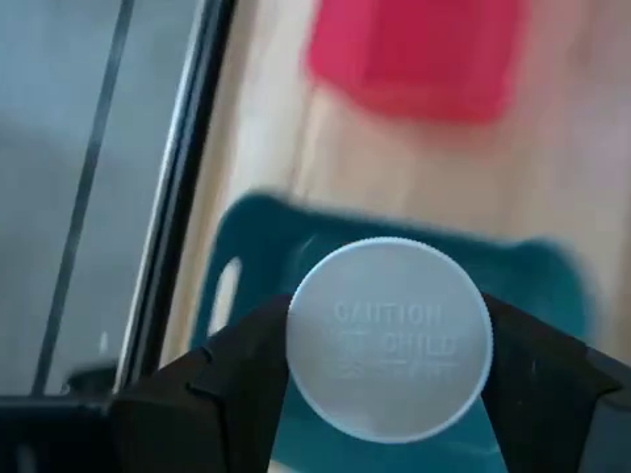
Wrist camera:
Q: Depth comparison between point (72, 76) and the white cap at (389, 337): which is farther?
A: point (72, 76)
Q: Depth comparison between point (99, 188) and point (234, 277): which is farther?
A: point (99, 188)
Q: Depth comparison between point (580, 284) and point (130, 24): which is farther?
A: point (130, 24)
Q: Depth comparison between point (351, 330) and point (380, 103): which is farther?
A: point (380, 103)
